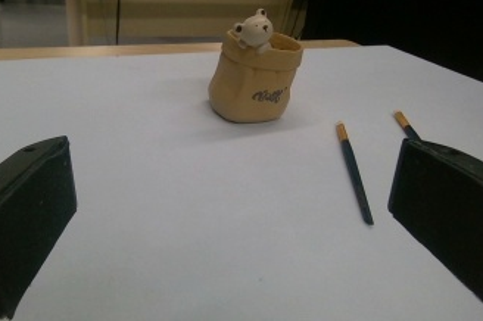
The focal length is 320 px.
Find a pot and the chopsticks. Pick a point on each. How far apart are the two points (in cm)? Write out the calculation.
Pot: at (254, 78), depth ~ 29.4 cm
Chopsticks: at (355, 173), depth ~ 27.1 cm
Offset across the image ~ 11.8 cm
Depth offset = 29.4 - 27.1 = 2.3 cm
Straight-line distance = sqrt(offset across the image**2 + depth offset**2) = sqrt(11.8**2 + 2.3**2) = 12.0 cm
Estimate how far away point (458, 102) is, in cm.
46.2
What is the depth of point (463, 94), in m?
0.490
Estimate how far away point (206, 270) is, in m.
0.179
